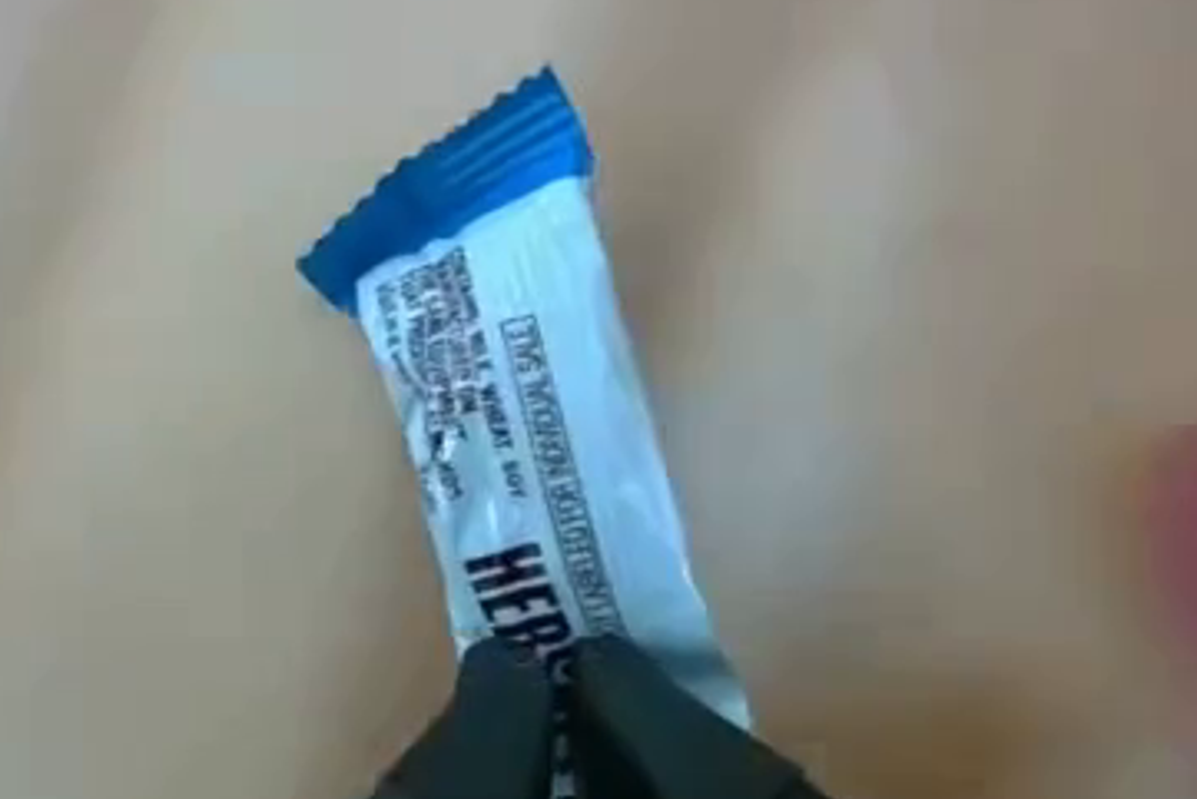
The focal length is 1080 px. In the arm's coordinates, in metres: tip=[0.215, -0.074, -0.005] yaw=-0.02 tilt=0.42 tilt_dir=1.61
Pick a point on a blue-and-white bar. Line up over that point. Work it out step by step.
Blue-and-white bar: pixel (532, 392)
Where the gripper would land: (559, 681)
Offset right in the image ≈ -0.003 m
Offset up in the image ≈ 0.029 m
Image right, in the arm's axes = (cos(yaw), sin(yaw)) = (cos(-0.02), sin(-0.02)) = (1.000, -0.020)
Image up, in the arm's axes = (-sin(yaw), cos(yaw)) = (0.020, 1.000)
Move = offset right × image right + offset up × image up = -0.003 × (1.000, -0.020) + 0.029 × (0.020, 1.000) = (-0.002, 0.029) m
Target = tip + move = (0.215, -0.074) + (-0.002, 0.029) = (0.213, -0.045) m
Length of the move = √((-0.002)² + 0.029²) = 0.029 m
Lined up already (within 0.02 m)? 0.029 ≥ 0.02, so no
